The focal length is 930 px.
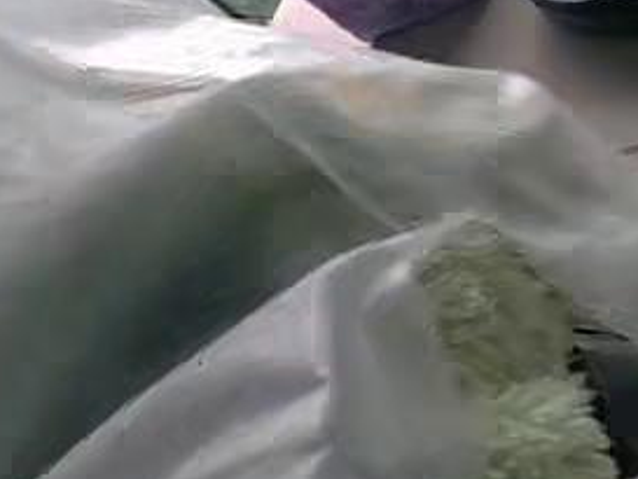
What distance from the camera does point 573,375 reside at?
7.4cm

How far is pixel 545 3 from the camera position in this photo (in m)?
0.340

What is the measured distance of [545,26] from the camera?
360 millimetres

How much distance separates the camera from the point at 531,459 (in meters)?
0.071

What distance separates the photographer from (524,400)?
0.236ft

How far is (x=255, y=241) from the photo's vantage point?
0.095 m

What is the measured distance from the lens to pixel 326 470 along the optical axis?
7.0cm

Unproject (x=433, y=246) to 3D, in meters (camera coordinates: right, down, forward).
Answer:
(0.009, 0.001, 0.076)

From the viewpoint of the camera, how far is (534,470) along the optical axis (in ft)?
0.232

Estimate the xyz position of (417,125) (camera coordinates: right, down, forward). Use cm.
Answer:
(0.9, -1.1, 8.6)

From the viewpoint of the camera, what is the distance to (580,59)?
0.328 metres

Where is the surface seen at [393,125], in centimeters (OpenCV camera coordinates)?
(0.7, -1.1, 8.7)
